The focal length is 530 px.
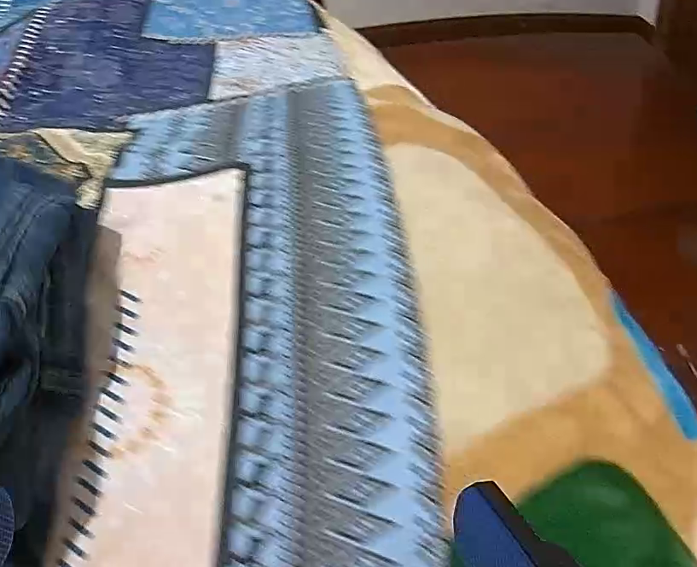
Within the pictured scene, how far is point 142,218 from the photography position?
11.61 inches

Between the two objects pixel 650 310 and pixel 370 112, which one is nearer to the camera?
pixel 370 112

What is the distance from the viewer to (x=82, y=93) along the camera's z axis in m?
0.438

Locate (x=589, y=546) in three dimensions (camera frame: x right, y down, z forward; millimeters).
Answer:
(99, 96, 172)

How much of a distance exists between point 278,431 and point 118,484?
7.0 cm

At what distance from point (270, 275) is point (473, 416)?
12.1cm

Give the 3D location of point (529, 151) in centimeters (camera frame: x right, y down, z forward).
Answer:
(45.3, -32.4, 121.7)

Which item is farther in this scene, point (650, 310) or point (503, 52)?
point (503, 52)

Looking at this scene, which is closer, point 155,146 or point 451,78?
point 155,146

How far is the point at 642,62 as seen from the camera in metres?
1.579

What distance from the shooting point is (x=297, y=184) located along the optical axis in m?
0.312

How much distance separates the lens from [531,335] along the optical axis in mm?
239

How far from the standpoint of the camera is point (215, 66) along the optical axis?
19.29 inches

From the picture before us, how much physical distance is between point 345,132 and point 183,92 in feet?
0.646

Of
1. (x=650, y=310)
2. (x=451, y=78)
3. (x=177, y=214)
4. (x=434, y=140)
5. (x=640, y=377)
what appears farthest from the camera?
(x=451, y=78)

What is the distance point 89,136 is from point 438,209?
0.295 metres

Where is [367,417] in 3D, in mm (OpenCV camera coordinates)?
(9, 54, 209)

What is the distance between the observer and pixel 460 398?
0.213 meters

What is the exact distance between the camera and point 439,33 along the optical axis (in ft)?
5.130

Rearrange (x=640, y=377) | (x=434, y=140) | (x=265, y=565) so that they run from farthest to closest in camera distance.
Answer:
1. (x=434, y=140)
2. (x=640, y=377)
3. (x=265, y=565)

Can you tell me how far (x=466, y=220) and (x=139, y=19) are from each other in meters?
0.452

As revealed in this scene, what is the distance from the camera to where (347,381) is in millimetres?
221

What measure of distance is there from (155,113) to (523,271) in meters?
0.333
